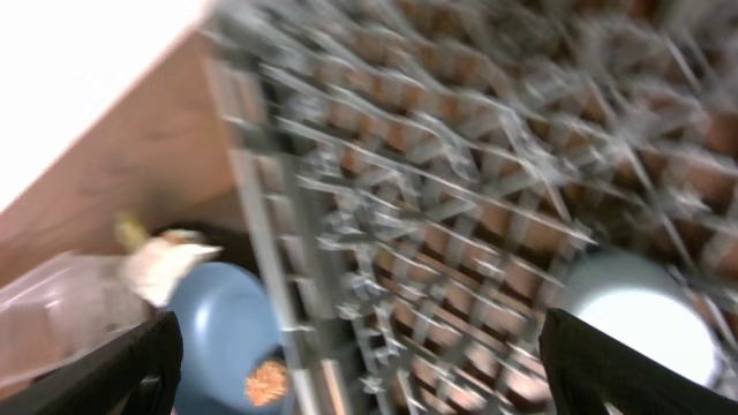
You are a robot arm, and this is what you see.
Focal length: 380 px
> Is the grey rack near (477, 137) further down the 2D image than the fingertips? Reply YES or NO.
NO.
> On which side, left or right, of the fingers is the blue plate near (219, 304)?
The blue plate near (219, 304)? left.
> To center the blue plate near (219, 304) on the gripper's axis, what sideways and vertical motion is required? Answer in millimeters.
Move 180 mm to the left and 227 mm down.
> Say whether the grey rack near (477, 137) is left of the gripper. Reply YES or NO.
NO.
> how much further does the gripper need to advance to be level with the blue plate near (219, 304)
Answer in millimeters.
I'd say 290 mm.
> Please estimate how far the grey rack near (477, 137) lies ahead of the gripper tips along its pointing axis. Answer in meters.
Roughly 0.237 m.
